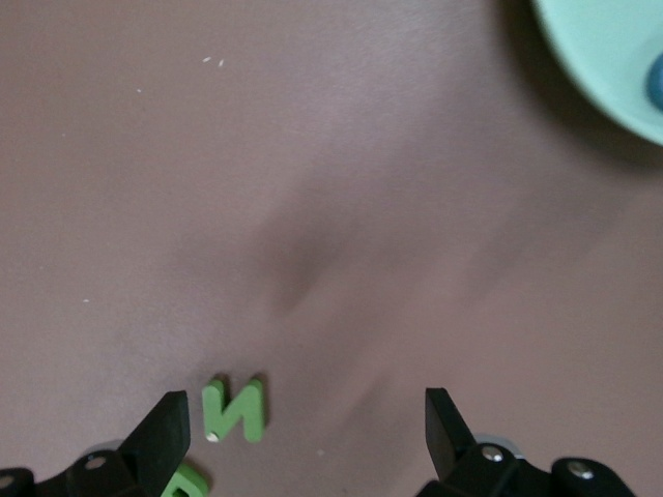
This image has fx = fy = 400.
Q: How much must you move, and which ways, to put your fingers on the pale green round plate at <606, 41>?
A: right by 137 mm, up by 153 mm, forward by 36 mm
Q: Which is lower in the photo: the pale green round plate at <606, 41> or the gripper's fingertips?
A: the gripper's fingertips
